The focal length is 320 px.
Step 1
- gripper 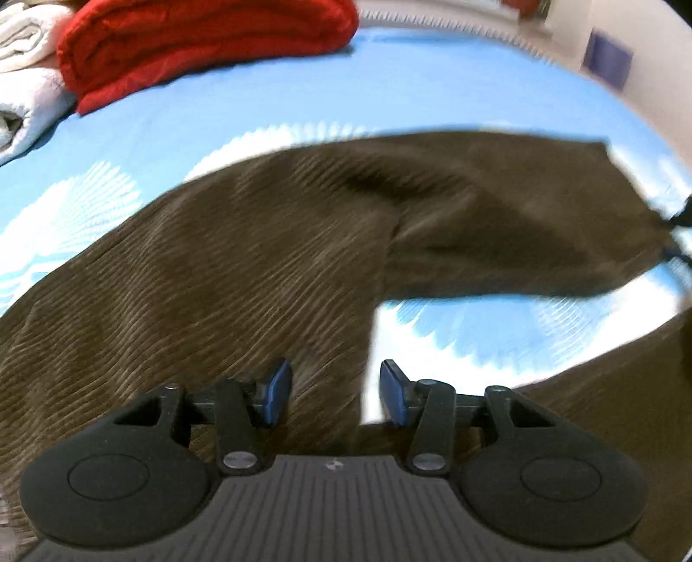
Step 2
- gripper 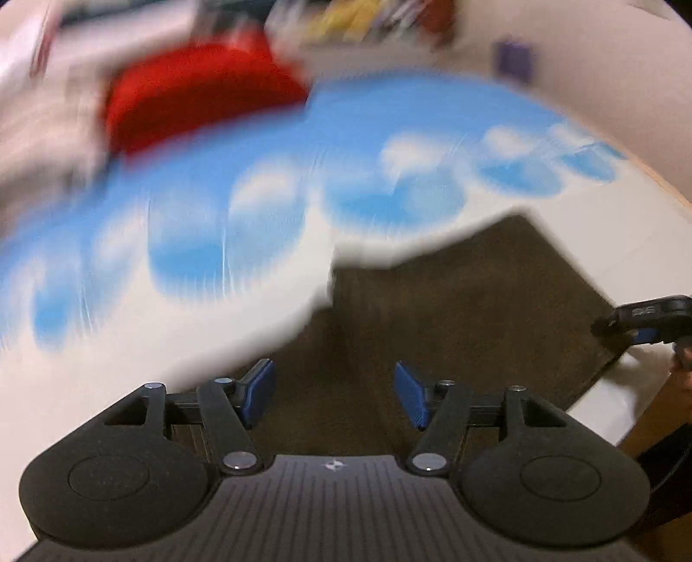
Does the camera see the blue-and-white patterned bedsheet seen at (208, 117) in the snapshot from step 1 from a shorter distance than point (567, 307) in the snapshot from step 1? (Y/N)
N
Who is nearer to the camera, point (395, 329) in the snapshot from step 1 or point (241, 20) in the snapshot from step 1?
Point (395, 329) in the snapshot from step 1
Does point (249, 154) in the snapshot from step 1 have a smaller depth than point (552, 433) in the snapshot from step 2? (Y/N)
N
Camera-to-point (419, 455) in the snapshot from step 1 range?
63 mm
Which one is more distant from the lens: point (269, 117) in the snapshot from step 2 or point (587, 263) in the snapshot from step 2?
Point (269, 117) in the snapshot from step 2
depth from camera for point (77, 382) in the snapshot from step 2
302 mm
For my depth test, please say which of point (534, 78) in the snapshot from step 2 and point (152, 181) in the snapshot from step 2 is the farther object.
Point (534, 78) in the snapshot from step 2
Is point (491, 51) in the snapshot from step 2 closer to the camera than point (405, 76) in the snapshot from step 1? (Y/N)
N
